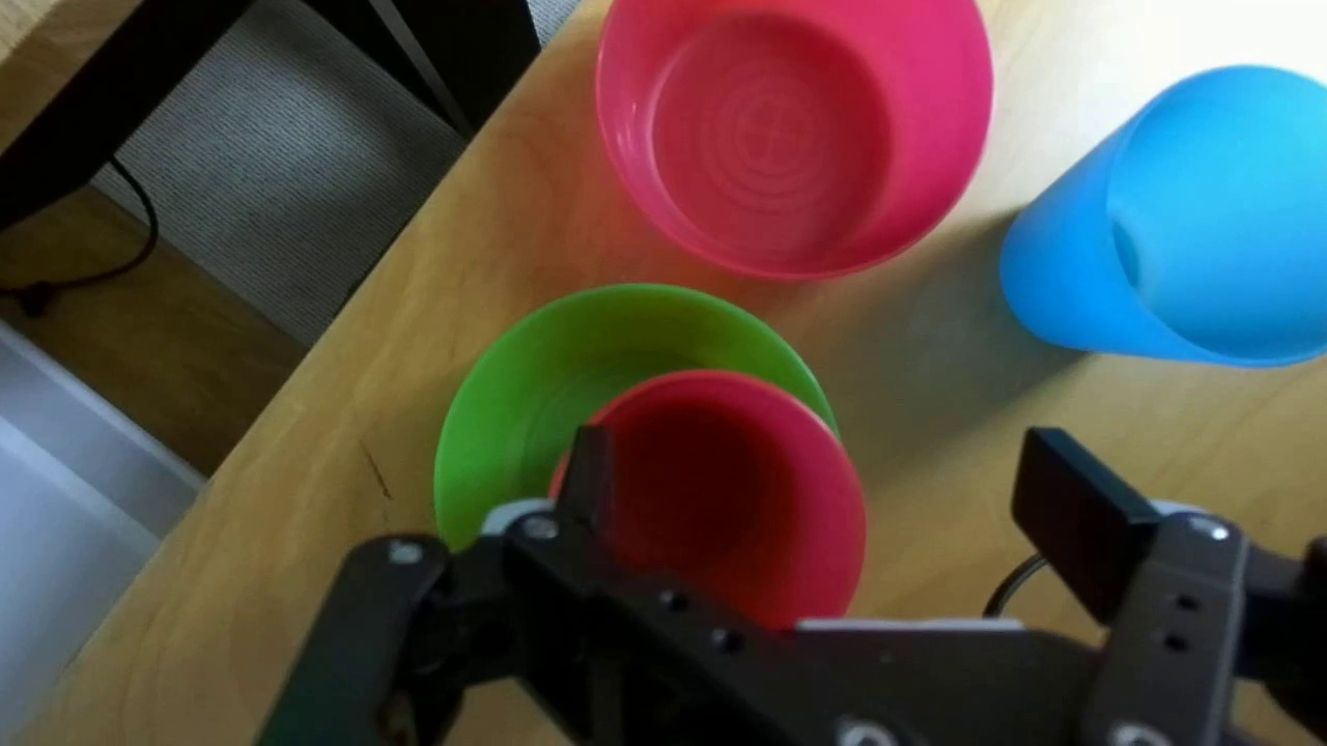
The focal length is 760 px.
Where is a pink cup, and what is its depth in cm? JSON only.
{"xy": [797, 529], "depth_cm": 21.7}
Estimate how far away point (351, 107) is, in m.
1.043
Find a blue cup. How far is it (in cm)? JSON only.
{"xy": [1223, 227], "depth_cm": 23.8}
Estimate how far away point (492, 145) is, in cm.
27.0
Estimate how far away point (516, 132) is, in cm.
27.0
